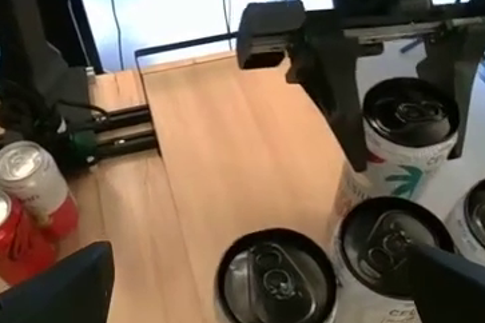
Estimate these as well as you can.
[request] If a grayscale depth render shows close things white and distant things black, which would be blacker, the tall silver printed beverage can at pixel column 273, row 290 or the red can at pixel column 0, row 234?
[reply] the red can
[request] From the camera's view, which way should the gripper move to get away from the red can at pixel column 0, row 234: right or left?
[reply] right
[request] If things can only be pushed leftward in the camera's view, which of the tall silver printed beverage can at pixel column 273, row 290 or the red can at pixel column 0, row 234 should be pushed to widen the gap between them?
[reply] the red can
